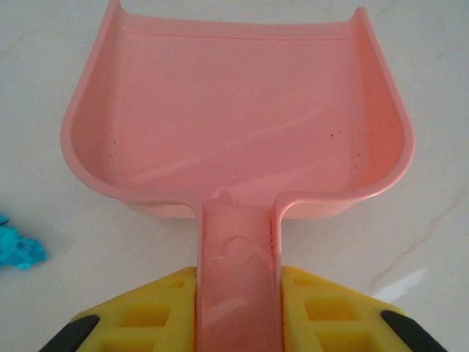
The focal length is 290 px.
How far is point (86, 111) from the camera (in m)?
0.12
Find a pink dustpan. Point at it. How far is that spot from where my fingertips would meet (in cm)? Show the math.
Where the fingertips would meet: at (239, 282), depth ~ 9.4 cm
Pink dustpan: at (238, 124), depth ~ 14.5 cm
Ahead = object depth - fingertip depth = 14.5 - 9.4 = 5.1 cm
Right of the fingertips ~ 0.0 cm
Down from the fingertips ~ -6.1 cm
Distance = sqrt(ahead**2 + right**2 + down**2) = sqrt(5.1**2 + 0.0**2 + (-6.1)**2) = 8.0 cm
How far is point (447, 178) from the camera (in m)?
0.18
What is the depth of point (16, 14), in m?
0.19
